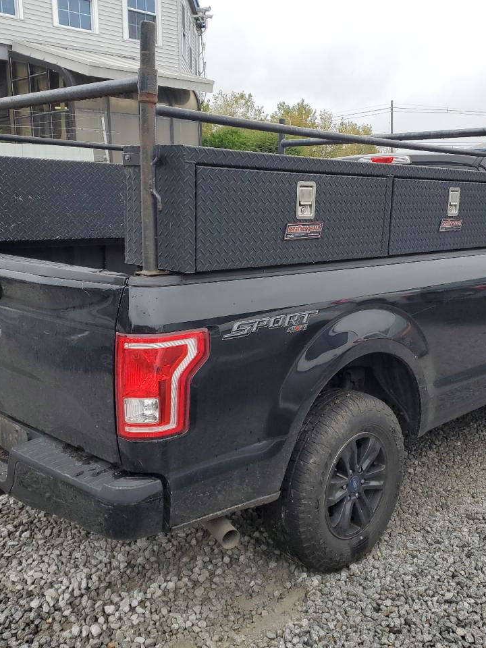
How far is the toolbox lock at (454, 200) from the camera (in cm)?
343.2
